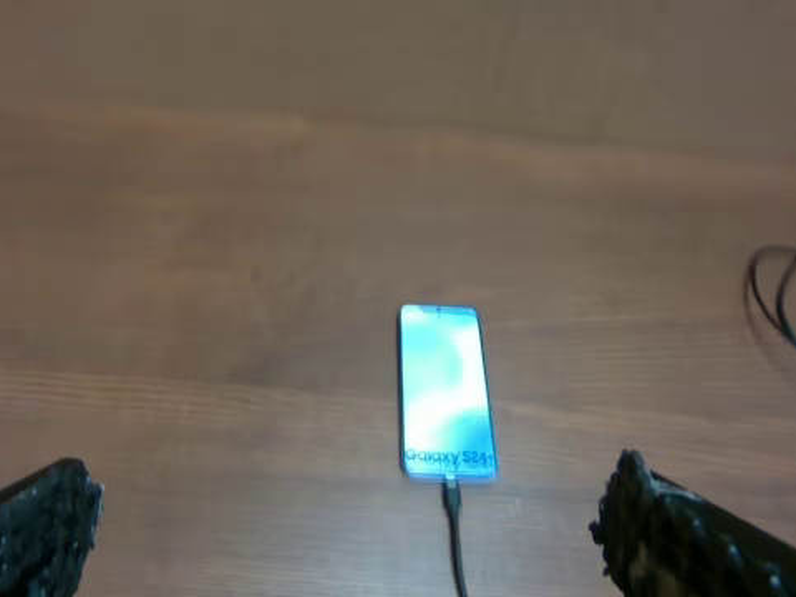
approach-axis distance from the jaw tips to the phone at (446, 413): 11.3 in
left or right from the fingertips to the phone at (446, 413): Right
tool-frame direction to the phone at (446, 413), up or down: Down
